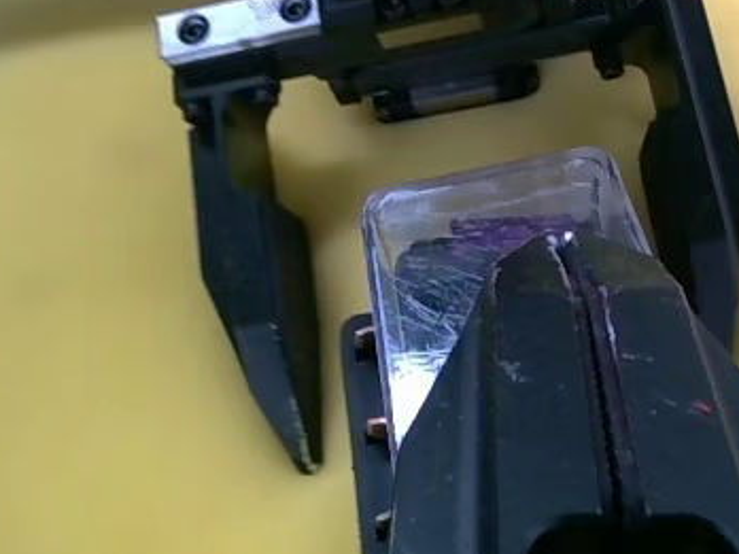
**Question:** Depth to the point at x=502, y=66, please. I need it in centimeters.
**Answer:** 15.7

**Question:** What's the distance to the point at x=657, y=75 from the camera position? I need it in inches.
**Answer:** 5.5

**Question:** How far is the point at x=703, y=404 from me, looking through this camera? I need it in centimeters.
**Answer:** 6.3

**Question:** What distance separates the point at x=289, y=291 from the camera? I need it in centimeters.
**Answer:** 14.1

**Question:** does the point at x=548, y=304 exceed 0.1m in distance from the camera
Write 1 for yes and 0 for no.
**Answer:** 0

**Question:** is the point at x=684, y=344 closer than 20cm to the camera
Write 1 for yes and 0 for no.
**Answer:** 1

